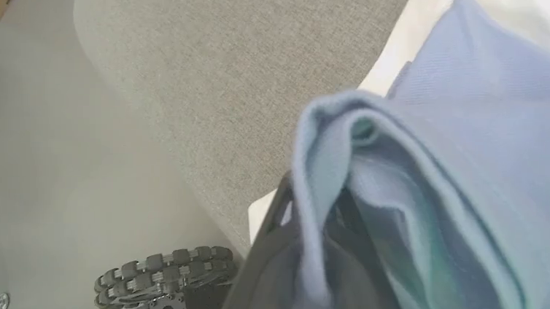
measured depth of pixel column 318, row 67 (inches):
8.5
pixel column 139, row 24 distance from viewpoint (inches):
13.1
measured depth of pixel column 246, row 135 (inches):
9.7
